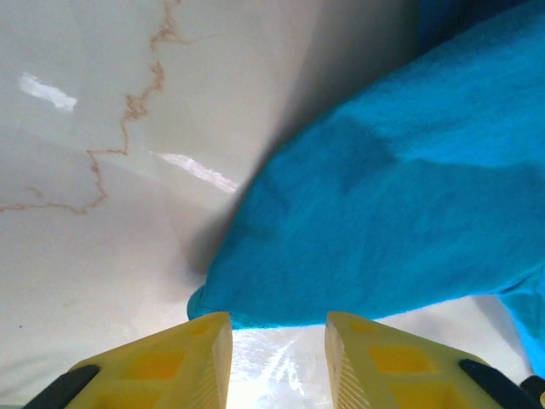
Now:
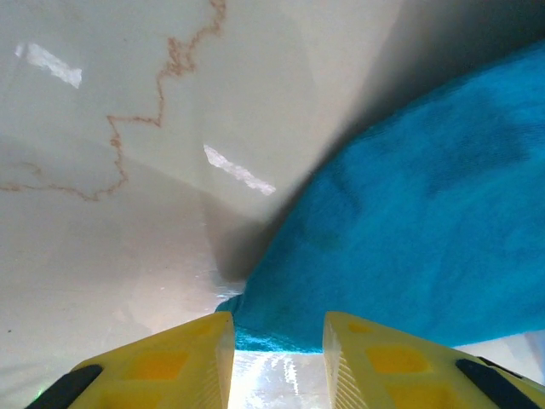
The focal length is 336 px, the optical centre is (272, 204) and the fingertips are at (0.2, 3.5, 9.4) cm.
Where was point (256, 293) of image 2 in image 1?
[215, 280]
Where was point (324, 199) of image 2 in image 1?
[259, 201]
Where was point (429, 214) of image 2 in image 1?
[349, 208]
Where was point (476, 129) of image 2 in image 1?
[357, 142]
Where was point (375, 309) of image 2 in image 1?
[314, 288]
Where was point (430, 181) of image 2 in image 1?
[341, 181]
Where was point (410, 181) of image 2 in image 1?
[326, 182]
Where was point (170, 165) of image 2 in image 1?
[138, 182]
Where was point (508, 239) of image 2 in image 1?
[416, 224]
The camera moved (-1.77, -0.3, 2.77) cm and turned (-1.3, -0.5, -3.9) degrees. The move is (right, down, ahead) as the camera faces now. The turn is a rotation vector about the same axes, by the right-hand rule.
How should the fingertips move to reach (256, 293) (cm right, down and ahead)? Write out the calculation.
Same point in image 1: (215, 280)
Lens distortion: small
With the camera's turn undone = (215, 280) rotated by (1.3, 0.5, 3.9) degrees = (214, 268)
Parallax in x = 214 - 256 = -42 px
Pixels from centre = 214 - 272 = -58 px
Depth = (focal length * move right - pixels from centre * move ahead) / parallax = (336 * (-1.77) - (-58) * 2.77) / (-42) = (-594.72 - (-160.66)) / (-42) = -434.06 / (-42) = 10.3 cm
Right of the camera = (x - centre x) * depth / focal length = (256 - 272) * 10.3 / 336 = -0.5 cm
Down from the camera = (y - centre y) * depth / focal length = (293 - 204) * 10.3 / 336 = 2.7 cm
From the fingertips = (right, down, depth) - fingertips = (-0.5, 2.7, 10.3) - (0.2, 3.5, 9.4) = (-0.7, -0.8, 0.9) cm
Between the fingers? maybe
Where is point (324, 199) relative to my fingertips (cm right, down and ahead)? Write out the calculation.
Same point in image 1: (259, 201)
Lens distortion: small
With the camera's turn undone = (259, 201) rotated by (1.3, 0.5, 3.9) degrees = (262, 193)
Parallax in x = 262 - 324 = -62 px
Pixels from centre = 262 - 272 = -10 px
Depth = (focal length * move right - pixels from centre * move ahead) / parallax = (336 * (-1.77) - (-10) * 2.77) / (-62) = (-594.72 - (-27.7)) / (-62) = -567.02 / (-62) = 9.1 cm
Right of the camera = (x - centre x) * depth / focal length = (324 - 272) * 9.1 / 336 = 1.4 cm
Down from the camera = (y - centre y) * depth / focal length = (199 - 204) * 9.1 / 336 = -0.1 cm
From the fingertips = (right, down, depth) - fingertips = (1.4, -0.1, 9.1) - (0.2, 3.5, 9.4) = (1.2, -3.6, -0.3) cm
Between the fingers? no
